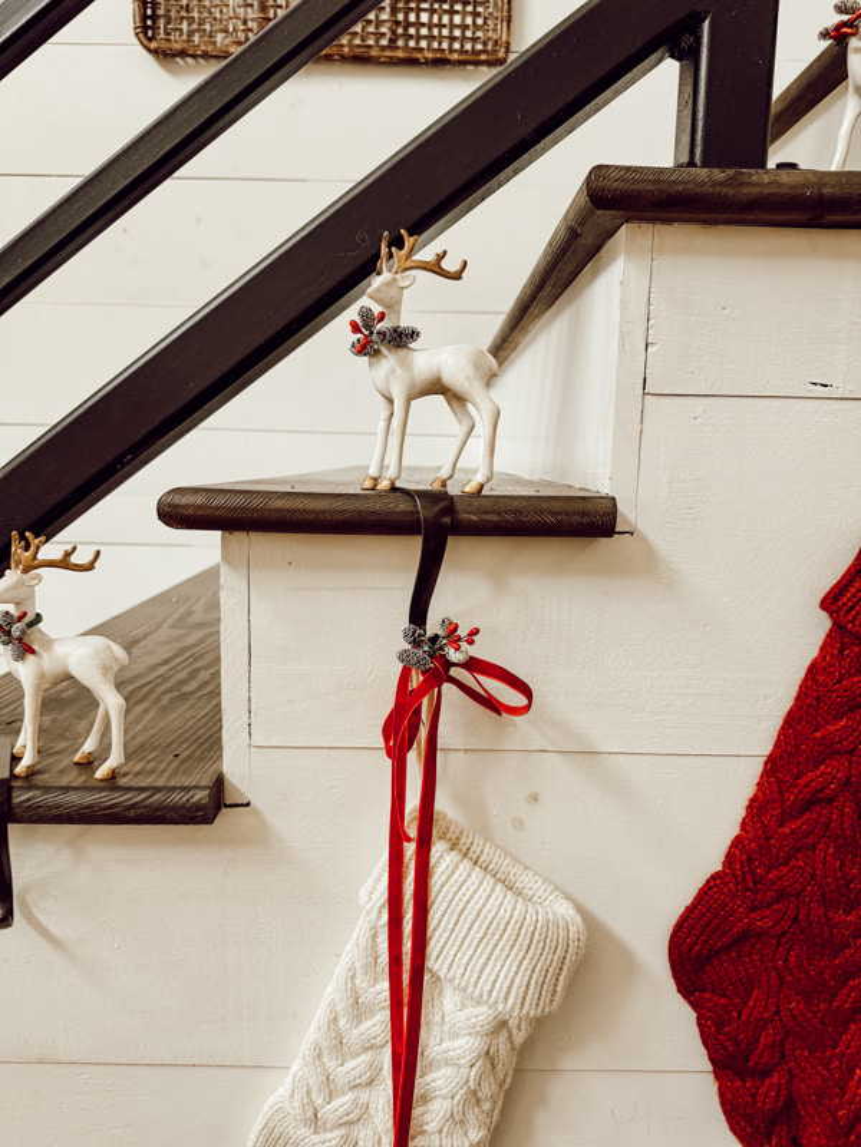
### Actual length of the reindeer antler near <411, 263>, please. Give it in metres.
About 0.053 m, I think.

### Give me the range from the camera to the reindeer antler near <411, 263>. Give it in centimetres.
I'd estimate 56.5 cm.

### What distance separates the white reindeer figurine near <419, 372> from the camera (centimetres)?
Close to 57.4 cm.

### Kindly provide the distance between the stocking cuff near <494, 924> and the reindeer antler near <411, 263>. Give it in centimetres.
I'd say 42.0 cm.

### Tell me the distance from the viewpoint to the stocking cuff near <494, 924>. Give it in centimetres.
Maybe 57.7 cm.

